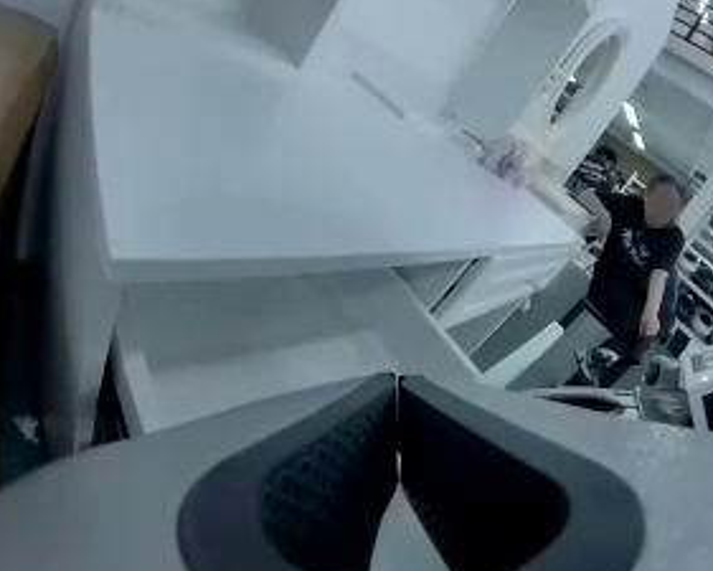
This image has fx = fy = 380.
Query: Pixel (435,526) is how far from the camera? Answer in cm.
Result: 9.8
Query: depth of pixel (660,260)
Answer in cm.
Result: 152.6
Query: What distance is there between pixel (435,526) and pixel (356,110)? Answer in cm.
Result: 55.6
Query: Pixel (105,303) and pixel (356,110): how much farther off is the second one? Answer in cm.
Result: 35.9
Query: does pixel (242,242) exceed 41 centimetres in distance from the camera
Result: no
